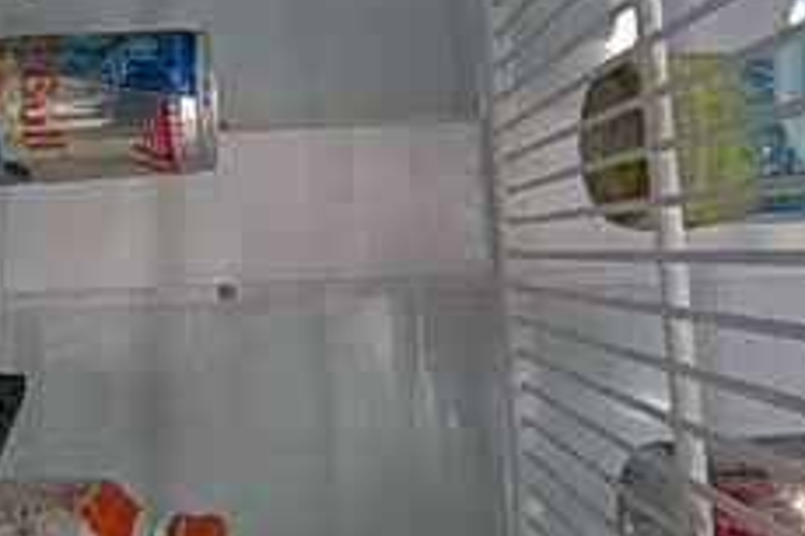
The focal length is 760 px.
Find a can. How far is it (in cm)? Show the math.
Position in the image: (40, 110)
Endpoints: (12, 40), (19, 180)
Size in pixels = sqrt((19 - 12)^2 + (180 - 40)^2) = 140 px
Actual size ≈ 4.8 cm
Distance = focal length * actual size / size in pixels = 760 * 4.8 / 140 = 26.1 cm
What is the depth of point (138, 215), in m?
0.412
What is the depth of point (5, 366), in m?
0.407
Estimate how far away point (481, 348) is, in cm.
40.9
